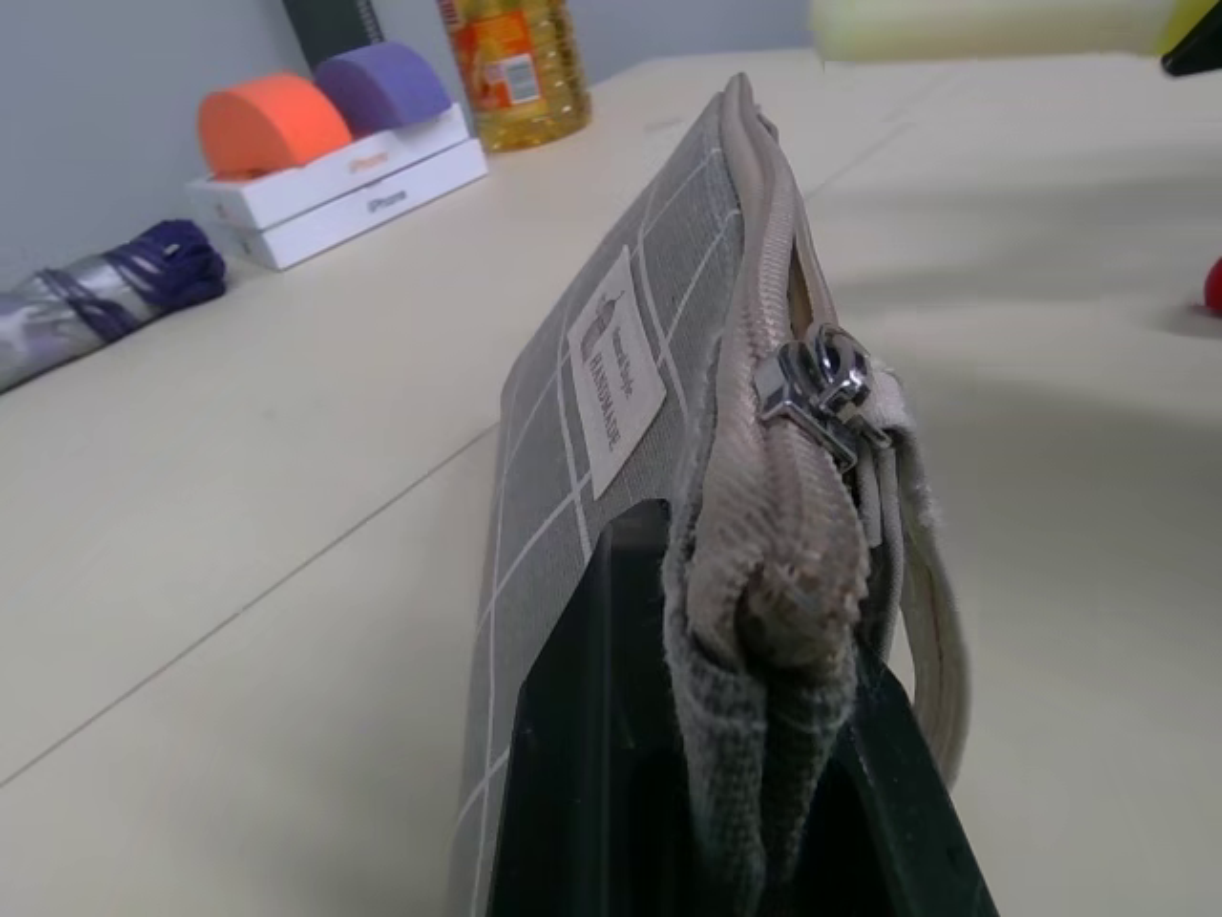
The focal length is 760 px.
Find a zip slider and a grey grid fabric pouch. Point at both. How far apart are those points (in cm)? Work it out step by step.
Zip slider: at (816, 383), depth ≈ 6.9 cm
Grey grid fabric pouch: at (774, 539), depth ≈ 5.8 cm
Difference in the image plane ≈ 1.5 cm
Depth difference = 6.9 - 5.8 = 1.1 cm
Total distance = sqrt(difference in the image plane^2 + depth difference^2) = sqrt(1.5^2 + 1.1^2) = 1.9 cm
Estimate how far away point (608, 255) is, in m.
0.180
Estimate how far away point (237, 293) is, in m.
0.483
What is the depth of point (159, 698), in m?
0.199
